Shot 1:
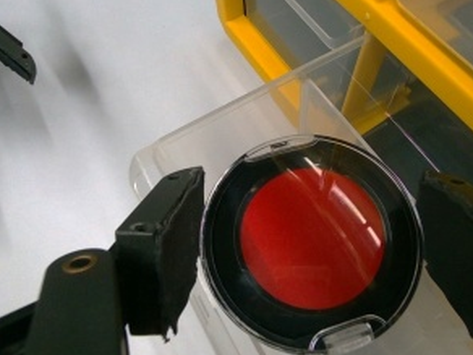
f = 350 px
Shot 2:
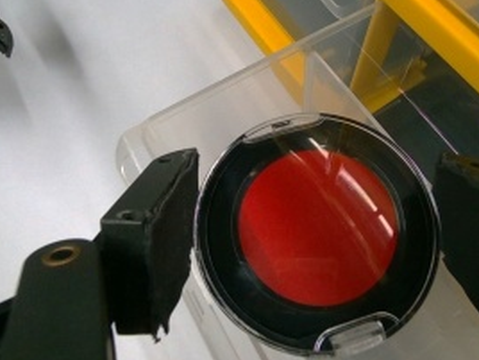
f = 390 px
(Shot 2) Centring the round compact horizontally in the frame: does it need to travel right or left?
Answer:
left
